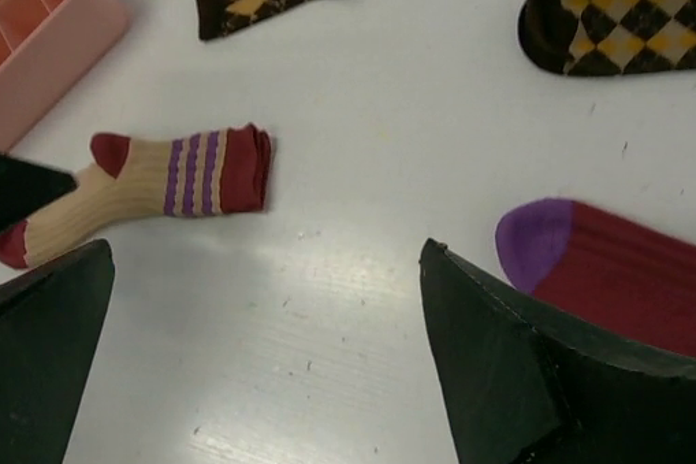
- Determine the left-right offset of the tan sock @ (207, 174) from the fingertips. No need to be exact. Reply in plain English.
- 0.07 m to the left, approximately.
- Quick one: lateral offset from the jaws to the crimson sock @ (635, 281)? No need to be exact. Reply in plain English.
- 0.22 m to the right, more or less.
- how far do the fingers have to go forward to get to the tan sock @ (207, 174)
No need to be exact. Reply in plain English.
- 0.24 m along the approach axis.
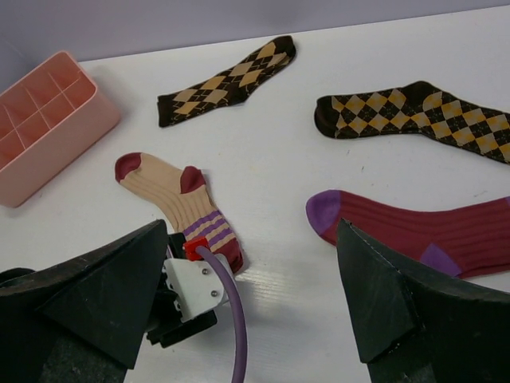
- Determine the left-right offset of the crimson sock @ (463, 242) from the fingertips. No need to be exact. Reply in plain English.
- 0.25 m to the right, approximately.
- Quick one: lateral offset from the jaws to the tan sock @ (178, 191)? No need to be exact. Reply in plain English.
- 0.14 m to the left, more or less.
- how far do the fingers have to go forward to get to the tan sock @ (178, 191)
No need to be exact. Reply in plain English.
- 0.25 m along the approach axis.
